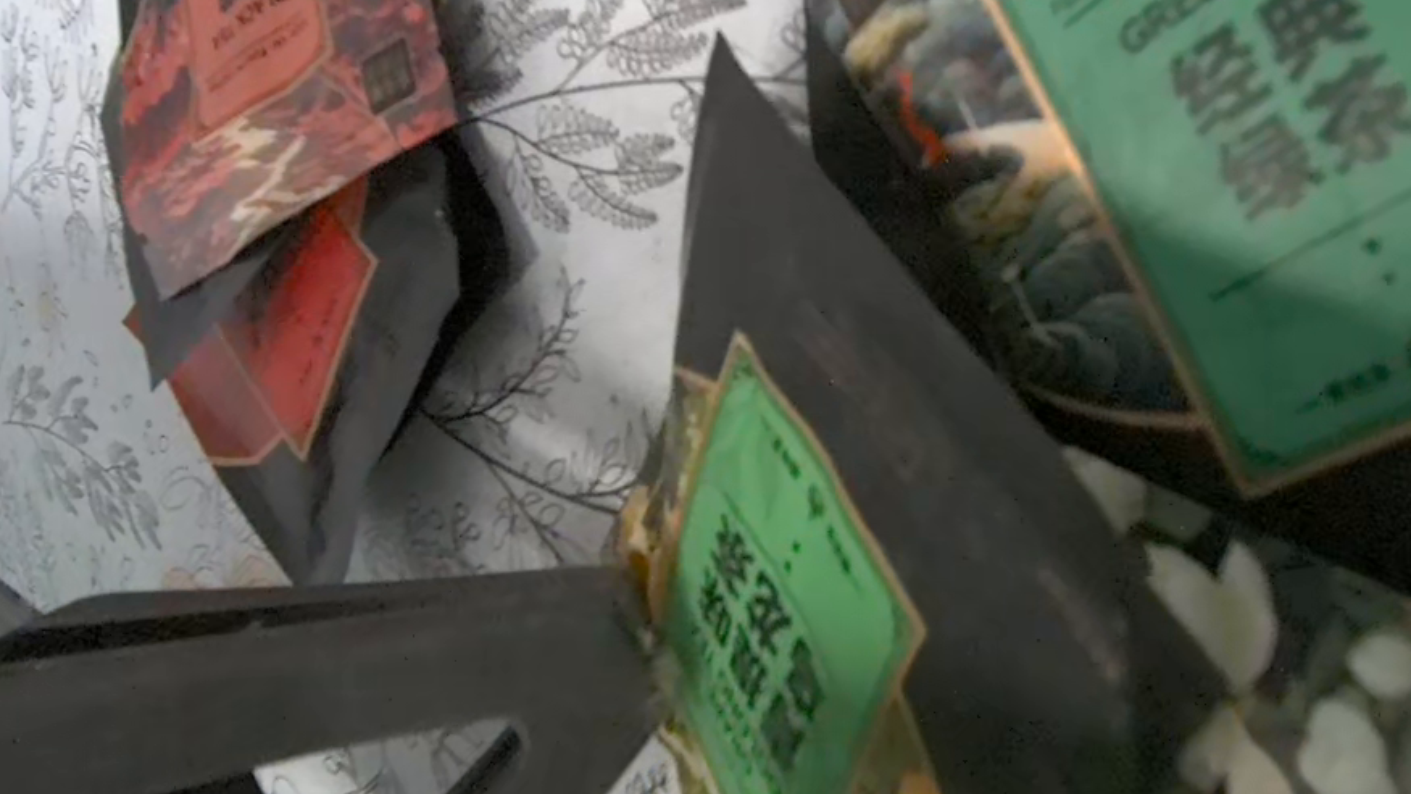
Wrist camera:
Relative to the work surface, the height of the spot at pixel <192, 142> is 2 cm.
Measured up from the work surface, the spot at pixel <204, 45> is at 2 cm.
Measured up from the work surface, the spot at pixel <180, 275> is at 2 cm.
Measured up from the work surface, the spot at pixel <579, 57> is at 0 cm.
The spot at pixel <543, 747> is 3 cm above the work surface.
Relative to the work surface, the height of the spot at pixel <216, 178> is 2 cm.
